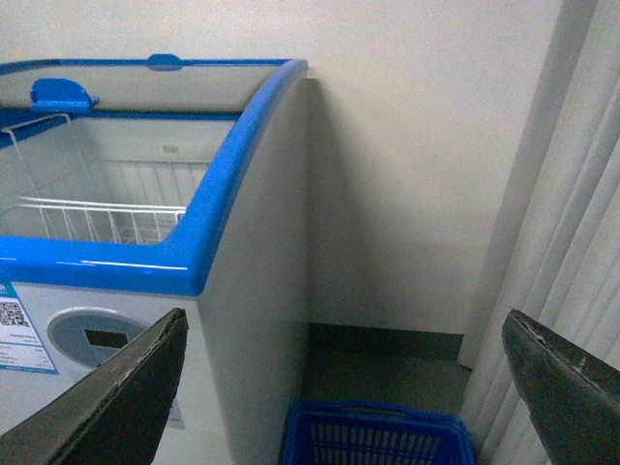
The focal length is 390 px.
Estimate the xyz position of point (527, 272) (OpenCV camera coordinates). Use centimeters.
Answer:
(34.4, 5.6, 60.7)

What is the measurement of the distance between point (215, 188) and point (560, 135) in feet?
1.63

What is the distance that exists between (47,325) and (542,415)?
353 mm

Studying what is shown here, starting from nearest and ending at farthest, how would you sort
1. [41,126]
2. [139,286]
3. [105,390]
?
[105,390]
[139,286]
[41,126]

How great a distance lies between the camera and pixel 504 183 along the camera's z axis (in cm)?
77.8

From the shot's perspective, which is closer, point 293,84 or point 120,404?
point 120,404

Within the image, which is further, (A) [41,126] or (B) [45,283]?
(A) [41,126]

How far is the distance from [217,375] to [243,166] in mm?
186

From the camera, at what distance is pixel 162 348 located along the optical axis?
0.08m

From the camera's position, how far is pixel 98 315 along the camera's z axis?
0.30 metres

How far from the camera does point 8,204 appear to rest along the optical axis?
0.63m

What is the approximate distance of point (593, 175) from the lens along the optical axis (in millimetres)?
472

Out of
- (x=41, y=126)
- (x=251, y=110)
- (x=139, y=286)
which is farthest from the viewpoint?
(x=41, y=126)

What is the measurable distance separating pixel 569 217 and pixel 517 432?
36.3 cm

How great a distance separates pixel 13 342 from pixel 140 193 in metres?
0.55

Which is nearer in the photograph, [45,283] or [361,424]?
[45,283]

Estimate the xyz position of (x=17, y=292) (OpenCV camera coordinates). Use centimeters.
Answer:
(-22.7, 4.3, 29.7)

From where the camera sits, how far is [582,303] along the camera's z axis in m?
0.48

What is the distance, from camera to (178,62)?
72.4 centimetres

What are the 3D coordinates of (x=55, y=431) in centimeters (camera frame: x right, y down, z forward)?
(-4.1, 3.1, 6.1)

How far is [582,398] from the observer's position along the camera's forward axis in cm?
7.3

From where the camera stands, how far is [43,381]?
35.9 centimetres

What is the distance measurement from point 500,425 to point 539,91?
1.978 feet
